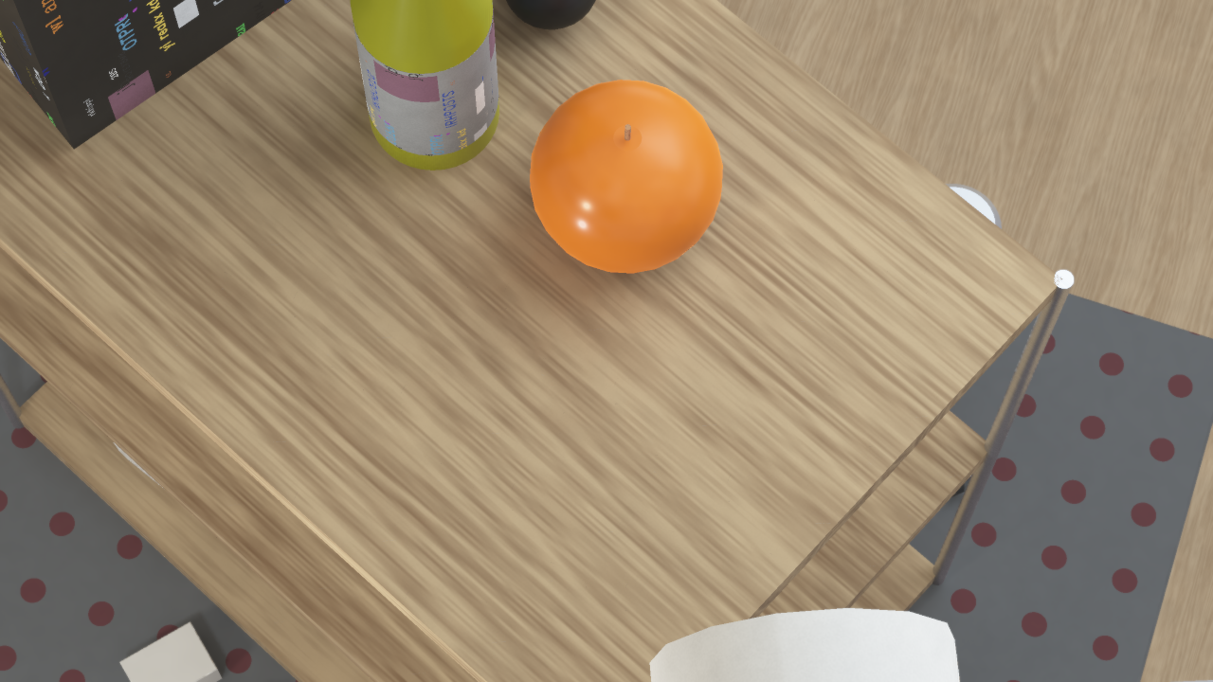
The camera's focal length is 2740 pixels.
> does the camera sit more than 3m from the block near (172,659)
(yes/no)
no
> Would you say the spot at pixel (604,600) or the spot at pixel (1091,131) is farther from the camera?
the spot at pixel (1091,131)
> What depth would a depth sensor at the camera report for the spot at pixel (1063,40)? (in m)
2.48m
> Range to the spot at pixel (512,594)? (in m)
1.11m
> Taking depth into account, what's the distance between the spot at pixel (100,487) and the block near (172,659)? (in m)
0.11m
